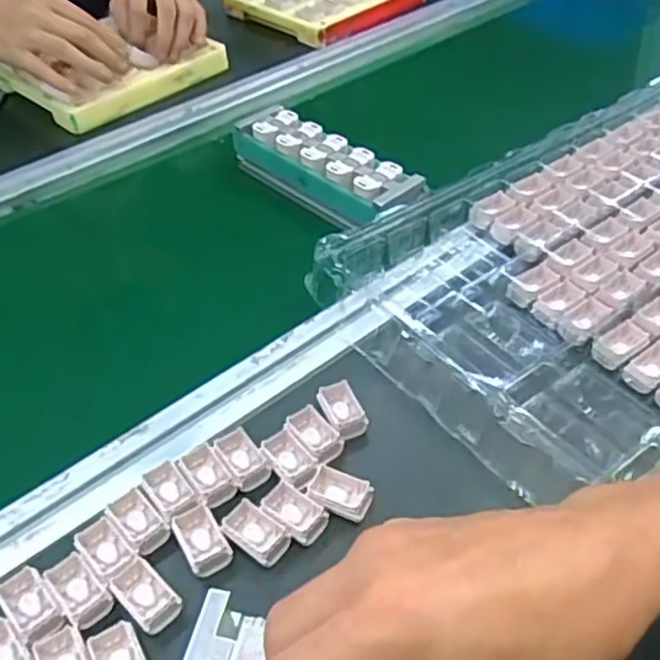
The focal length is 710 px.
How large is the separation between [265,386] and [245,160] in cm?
28.9

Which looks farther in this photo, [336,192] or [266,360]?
[336,192]

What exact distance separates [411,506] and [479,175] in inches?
11.58

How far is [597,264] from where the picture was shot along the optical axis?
520mm

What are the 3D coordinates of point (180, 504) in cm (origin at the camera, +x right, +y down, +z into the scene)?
(-8.4, 9.9, 40.2)

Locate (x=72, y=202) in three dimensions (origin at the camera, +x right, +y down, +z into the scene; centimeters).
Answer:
(-23.9, -11.8, 67.3)

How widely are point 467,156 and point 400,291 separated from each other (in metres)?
0.783

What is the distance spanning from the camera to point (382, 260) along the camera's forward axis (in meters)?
0.540

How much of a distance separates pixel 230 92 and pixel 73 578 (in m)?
0.551

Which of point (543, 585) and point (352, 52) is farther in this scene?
point (352, 52)

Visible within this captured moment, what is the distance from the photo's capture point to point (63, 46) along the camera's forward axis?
0.702 meters

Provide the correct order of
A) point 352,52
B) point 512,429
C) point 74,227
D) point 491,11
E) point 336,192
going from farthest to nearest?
point 491,11
point 352,52
point 74,227
point 336,192
point 512,429

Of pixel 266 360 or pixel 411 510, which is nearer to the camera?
pixel 411 510

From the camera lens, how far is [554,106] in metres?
1.173

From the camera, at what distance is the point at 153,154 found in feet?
2.332

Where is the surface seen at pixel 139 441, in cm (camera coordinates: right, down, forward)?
(-11.7, 6.9, 44.2)

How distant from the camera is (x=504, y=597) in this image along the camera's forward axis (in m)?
0.216

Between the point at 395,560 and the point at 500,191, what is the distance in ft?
1.364

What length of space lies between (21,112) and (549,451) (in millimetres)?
683

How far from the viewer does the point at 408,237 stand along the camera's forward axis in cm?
55.2

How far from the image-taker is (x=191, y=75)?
2.557 feet

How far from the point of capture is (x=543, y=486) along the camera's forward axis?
0.395 meters

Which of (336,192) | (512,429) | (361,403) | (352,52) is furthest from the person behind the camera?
(352,52)
